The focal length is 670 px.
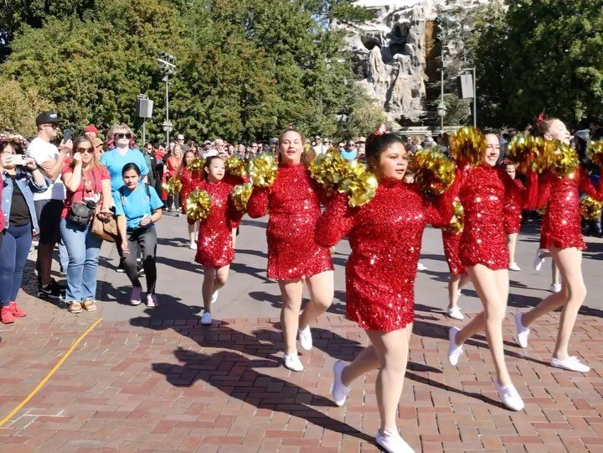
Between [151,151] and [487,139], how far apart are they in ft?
52.1

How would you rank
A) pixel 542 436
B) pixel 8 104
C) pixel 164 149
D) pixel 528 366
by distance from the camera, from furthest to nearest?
1. pixel 8 104
2. pixel 164 149
3. pixel 528 366
4. pixel 542 436

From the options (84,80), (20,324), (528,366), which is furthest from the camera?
(84,80)

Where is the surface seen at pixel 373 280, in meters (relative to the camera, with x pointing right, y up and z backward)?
(0.42, -0.31, -3.88)

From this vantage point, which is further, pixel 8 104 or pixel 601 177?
pixel 8 104

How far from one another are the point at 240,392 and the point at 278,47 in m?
34.0

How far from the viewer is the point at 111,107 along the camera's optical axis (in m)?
33.3

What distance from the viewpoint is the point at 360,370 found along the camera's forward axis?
427 centimetres

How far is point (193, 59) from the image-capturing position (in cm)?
3175

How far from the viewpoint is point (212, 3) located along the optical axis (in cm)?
4281

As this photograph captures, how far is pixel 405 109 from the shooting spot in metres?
62.6

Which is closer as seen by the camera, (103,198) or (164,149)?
(103,198)

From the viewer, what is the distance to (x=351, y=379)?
14.4ft

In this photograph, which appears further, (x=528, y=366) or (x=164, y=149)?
(x=164, y=149)

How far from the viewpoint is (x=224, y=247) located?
670 centimetres

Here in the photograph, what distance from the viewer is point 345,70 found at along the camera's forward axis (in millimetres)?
41906

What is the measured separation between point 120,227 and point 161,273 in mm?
2392

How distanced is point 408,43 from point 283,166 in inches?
2453

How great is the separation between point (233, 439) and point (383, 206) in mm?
1690

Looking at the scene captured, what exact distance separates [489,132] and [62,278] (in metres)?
6.51

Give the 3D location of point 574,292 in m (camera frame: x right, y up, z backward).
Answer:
(2.08, -0.50, -5.12)

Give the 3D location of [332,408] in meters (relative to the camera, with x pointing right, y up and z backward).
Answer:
(0.21, -1.24, -4.58)

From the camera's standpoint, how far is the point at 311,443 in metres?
4.04
